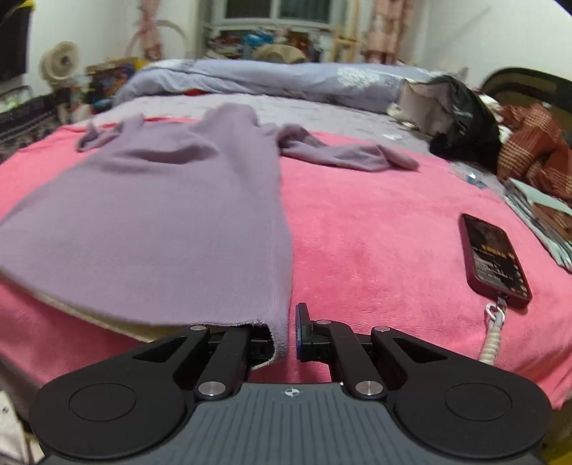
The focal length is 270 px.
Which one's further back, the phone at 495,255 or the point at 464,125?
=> point at 464,125
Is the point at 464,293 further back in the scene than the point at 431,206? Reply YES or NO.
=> NO
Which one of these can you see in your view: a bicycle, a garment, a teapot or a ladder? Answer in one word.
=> Garment
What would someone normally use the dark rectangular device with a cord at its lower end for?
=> Making calls and messaging
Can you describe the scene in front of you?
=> You are at the edge of a bed with a pink covering, and a greyish-purple garment is spread over its left side, with its near edge at your black gripper. A dark phone with a cord attached lies on the right side, with some folded fabrics near it. Further back are rumpled bedding and a bright window with curtains.
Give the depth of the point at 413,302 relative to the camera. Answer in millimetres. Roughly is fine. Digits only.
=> 186
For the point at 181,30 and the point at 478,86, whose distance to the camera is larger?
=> point at 181,30
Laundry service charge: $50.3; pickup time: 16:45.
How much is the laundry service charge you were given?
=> The laundry service charge is $50.3.
